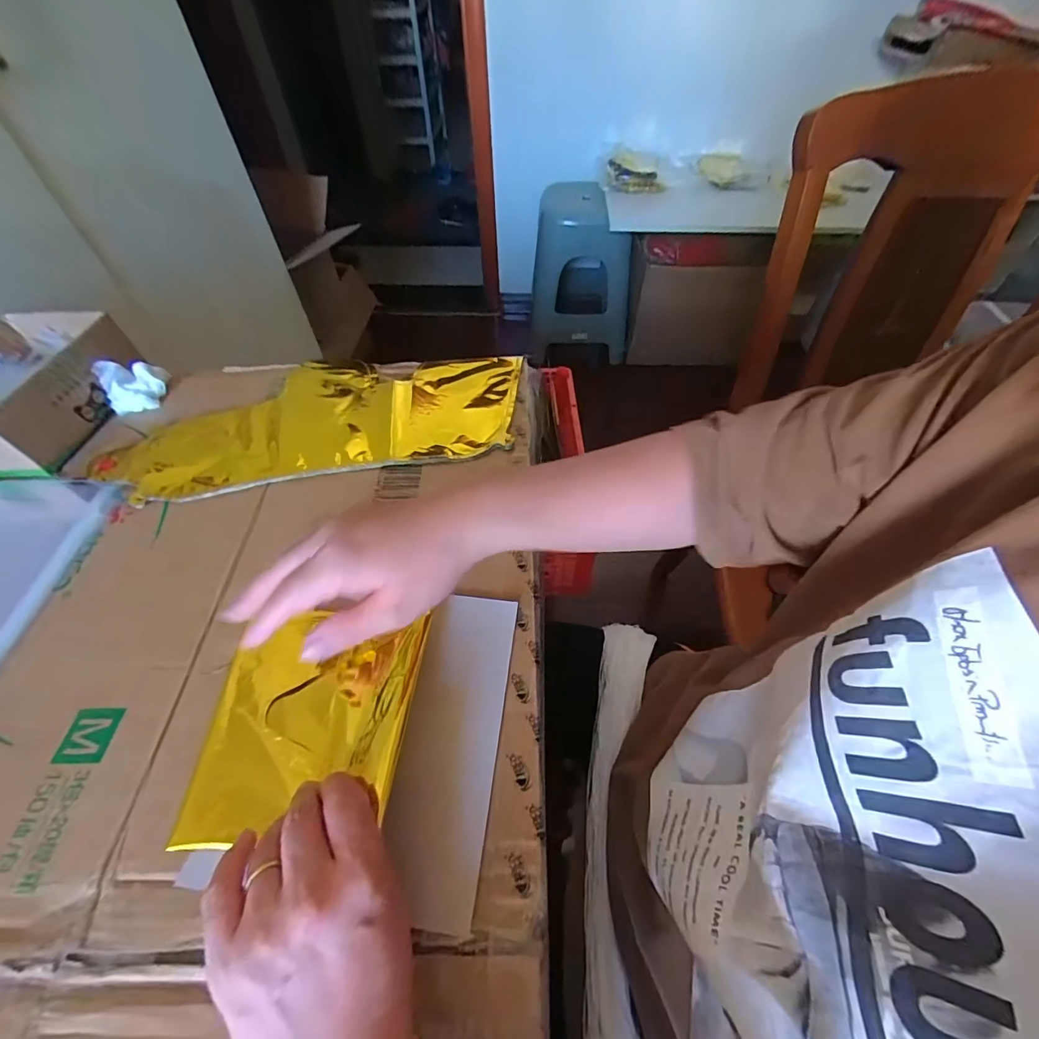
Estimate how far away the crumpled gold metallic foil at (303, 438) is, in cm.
47.5
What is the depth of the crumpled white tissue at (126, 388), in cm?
49.9
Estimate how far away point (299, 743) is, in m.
0.28
